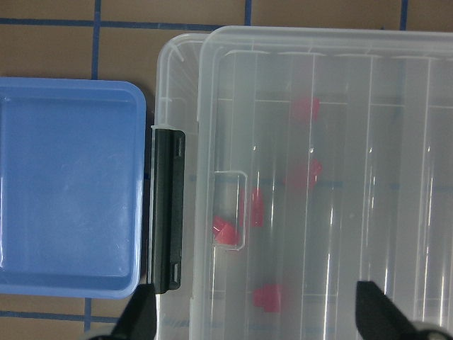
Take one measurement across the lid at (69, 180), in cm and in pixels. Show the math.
Real size ≈ 33.2 cm
Endpoints: (66, 295), (73, 80)
Size in pixels = √((73 − 66)² + (295 − 80)²) = 215 px
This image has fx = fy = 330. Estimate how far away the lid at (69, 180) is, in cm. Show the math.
Depth = focal length × real size ÷ size in pixels = 330 × 33.2 ÷ 215 = 51.0 cm
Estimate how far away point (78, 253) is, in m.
0.53
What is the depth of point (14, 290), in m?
0.51
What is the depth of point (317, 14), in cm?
51.1
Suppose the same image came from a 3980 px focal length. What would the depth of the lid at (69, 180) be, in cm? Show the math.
Depth = focal length × real size ÷ size in pixels = 3980 × 33.2 ÷ 215 = 614.6 cm
